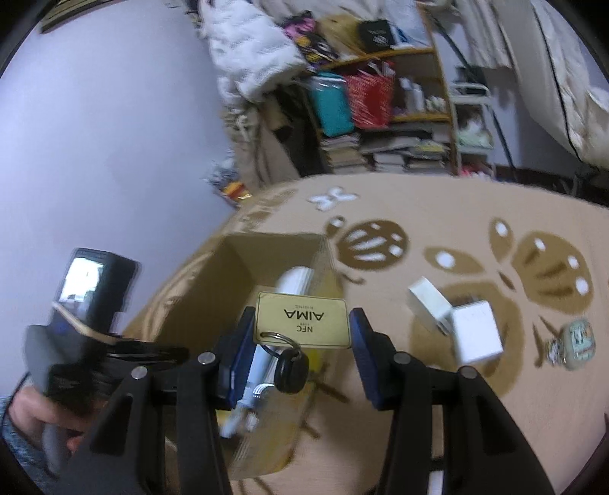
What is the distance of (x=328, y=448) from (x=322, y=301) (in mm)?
179

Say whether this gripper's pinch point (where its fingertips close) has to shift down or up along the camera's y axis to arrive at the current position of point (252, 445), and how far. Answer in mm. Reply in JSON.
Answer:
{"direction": "down", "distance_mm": 96}

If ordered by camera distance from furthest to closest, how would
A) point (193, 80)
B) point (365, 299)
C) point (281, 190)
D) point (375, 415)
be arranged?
point (193, 80) > point (281, 190) > point (365, 299) > point (375, 415)

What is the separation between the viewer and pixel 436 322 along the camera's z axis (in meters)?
0.207

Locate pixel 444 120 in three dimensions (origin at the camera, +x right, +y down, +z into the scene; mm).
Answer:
(645, -604, 802)

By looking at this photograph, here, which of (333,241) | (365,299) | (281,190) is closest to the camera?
(365,299)

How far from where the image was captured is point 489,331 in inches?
7.01

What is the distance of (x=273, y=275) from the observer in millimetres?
336

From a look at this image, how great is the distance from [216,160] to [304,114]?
599 millimetres

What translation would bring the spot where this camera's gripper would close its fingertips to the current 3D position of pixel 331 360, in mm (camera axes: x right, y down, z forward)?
(32, 89, 123)

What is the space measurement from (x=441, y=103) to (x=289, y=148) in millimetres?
861

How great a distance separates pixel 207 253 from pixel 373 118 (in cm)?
86.7

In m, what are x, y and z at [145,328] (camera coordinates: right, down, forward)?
(-0.346, 0.164, 0.411)

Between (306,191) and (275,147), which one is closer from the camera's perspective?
(306,191)

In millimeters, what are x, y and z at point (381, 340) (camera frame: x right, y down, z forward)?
(32, 35, 87)

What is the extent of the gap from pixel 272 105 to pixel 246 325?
1265 millimetres

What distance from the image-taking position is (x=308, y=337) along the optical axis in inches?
4.44

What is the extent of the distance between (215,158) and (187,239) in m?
0.520

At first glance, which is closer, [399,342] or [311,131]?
[399,342]

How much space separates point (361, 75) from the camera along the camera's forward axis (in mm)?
761

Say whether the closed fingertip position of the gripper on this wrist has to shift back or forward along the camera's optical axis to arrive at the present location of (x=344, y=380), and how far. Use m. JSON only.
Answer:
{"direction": "forward", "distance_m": 0.100}

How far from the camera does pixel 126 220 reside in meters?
0.955

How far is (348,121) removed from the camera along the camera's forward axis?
0.985 meters

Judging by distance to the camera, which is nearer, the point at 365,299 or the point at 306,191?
the point at 365,299

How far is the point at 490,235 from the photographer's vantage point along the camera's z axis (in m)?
0.280

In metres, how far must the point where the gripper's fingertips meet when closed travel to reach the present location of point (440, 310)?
0.160

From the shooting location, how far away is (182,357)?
21.5 cm
